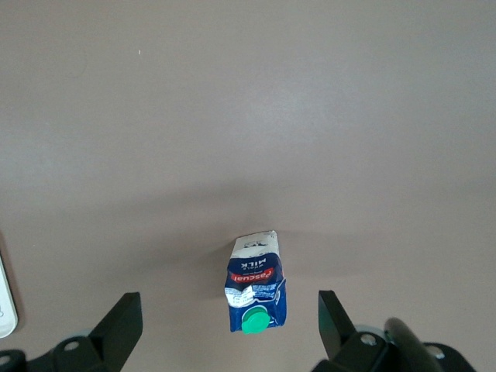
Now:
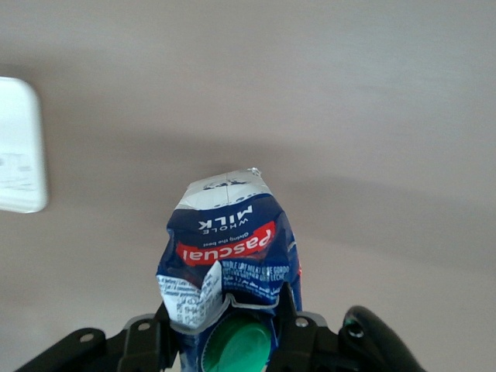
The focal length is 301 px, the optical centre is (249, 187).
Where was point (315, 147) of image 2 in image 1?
[234, 212]
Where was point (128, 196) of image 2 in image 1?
[98, 291]
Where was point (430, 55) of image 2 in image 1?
[288, 133]
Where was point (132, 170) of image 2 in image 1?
[98, 268]
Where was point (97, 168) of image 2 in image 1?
[66, 276]
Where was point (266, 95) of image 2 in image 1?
[188, 185]
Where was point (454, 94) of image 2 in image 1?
[311, 153]
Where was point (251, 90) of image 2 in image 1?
[176, 184]
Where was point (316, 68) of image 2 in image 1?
[217, 158]
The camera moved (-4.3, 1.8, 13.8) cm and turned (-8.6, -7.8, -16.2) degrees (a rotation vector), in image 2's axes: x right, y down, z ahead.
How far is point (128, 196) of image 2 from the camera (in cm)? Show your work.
In image 1: (98, 291)
Lens distortion: small
Without the rotation = (98, 291) rotated by (8.6, 7.8, 16.2) degrees = (135, 202)
Shift in x = 135 − 128 = 7 px, too small to triangulate
Depth by eye ≈ 47.5 cm
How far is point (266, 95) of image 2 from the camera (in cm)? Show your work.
In image 1: (188, 185)
Lens distortion: small
Without the rotation = (188, 185) rotated by (8.6, 7.8, 16.2) degrees = (238, 129)
Shift in y = 129 − 95 = 34 px
Pixels from centre = 129 − 187 = -58 px
Depth = (focal length × move down − pixels from centre × move ahead) ÷ shift = (301 × 1.8 − (-58) × 13.8) ÷ 34 = (541.8 − (-800.4)) ÷ 34 = 1342.2 ÷ 34 = 39.5 cm
